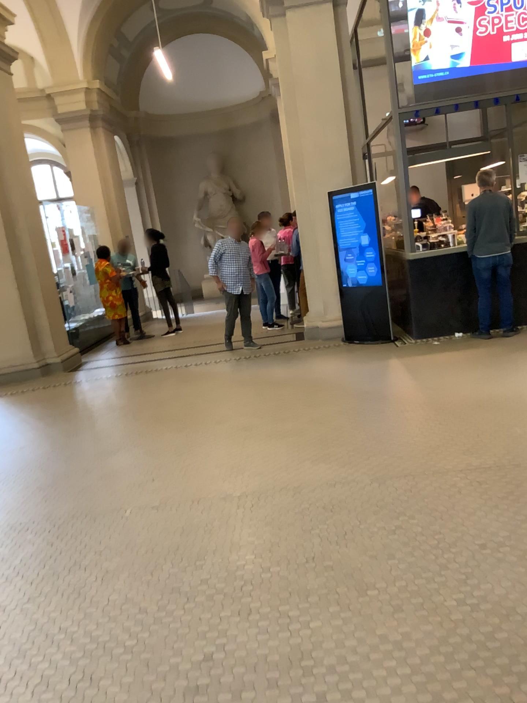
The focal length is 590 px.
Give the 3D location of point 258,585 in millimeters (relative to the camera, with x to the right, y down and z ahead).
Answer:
(-27, 992, 2488)

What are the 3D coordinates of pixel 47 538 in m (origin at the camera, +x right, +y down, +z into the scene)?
(-1.17, 1.02, 3.18)

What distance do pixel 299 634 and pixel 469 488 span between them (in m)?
1.32

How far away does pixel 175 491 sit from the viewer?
3.55 metres

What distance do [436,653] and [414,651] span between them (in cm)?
7

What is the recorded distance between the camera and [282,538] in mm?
2830

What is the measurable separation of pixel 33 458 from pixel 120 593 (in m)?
2.24

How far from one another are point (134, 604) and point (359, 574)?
951 mm

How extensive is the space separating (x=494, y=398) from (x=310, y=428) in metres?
1.36

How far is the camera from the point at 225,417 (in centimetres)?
484

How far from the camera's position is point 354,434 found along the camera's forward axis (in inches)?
160

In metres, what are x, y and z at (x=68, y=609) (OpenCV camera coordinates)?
(-0.83, 1.11, 2.51)

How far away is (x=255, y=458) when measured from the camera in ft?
12.7

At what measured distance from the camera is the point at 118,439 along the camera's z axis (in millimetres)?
4680

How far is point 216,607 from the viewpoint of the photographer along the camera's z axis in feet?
7.82

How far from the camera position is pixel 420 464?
343cm

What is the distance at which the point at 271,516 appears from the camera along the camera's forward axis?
3064 mm
